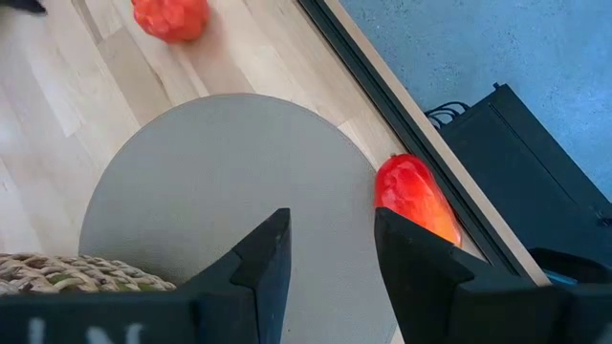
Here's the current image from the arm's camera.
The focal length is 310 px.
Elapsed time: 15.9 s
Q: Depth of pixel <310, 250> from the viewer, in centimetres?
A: Roughly 32.5 cm from the viewpoint.
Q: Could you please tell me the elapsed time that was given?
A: The elapsed time given is 15.9 s.
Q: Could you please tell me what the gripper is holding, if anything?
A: The gripper does not appear to be holding anything, as its jaws are open.
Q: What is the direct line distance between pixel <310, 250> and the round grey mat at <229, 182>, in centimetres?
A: It's about 11.7 cm.
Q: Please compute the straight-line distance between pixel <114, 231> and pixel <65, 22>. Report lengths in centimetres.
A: Roughly 28.9 cm in a straight line.
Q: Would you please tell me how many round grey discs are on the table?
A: There is one round grey disc on the table.
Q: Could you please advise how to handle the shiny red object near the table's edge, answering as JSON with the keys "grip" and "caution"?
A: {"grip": "Close the jaws gently around its sides.", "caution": "Avoid squeezing hard or pushing it towards the edge of the table."}
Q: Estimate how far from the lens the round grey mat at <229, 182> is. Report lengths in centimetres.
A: Roughly 34.7 cm.
